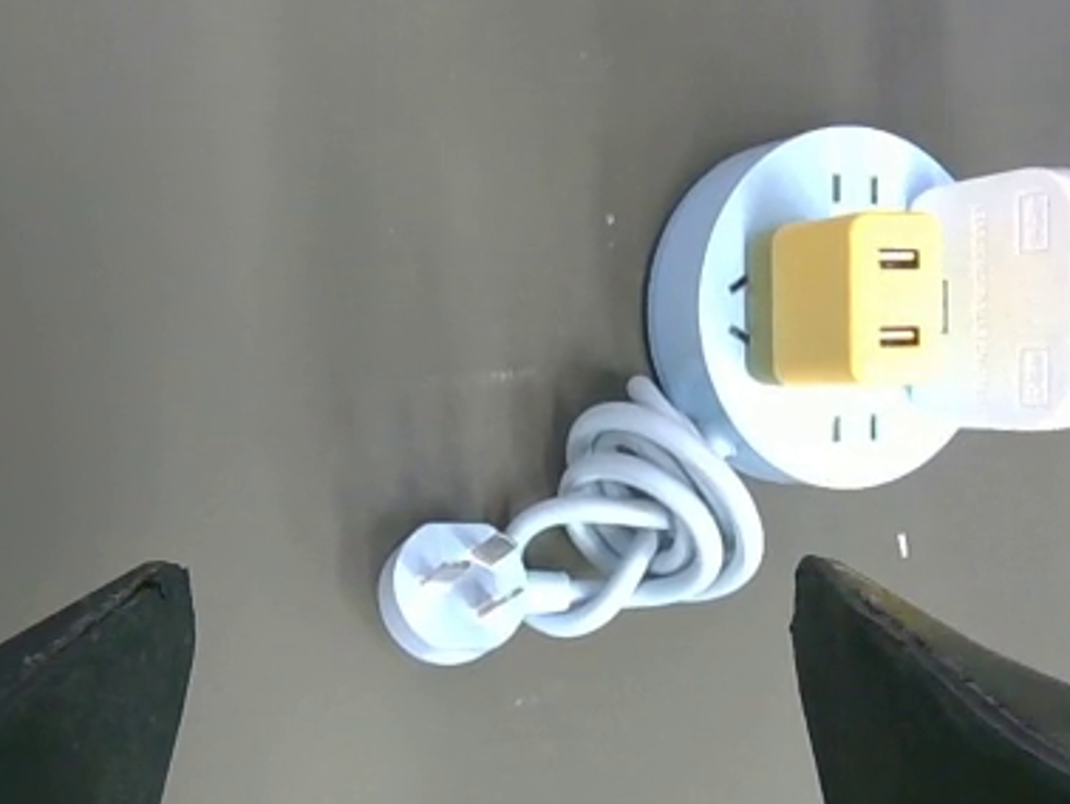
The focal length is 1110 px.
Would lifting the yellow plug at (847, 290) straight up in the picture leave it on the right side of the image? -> yes
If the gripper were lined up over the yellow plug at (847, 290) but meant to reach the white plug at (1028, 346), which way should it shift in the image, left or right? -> right
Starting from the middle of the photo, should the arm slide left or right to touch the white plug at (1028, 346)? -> right
